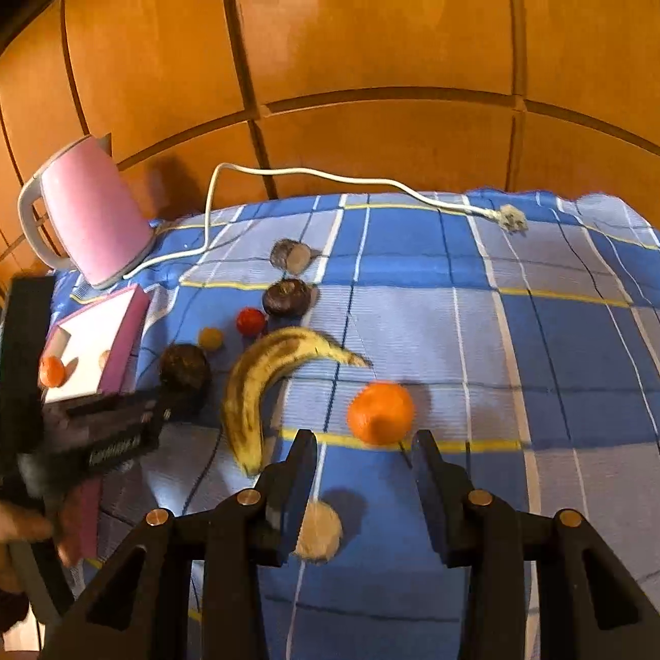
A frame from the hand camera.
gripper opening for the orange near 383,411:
4.0cm
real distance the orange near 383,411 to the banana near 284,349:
9.5cm
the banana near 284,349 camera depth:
22.7cm
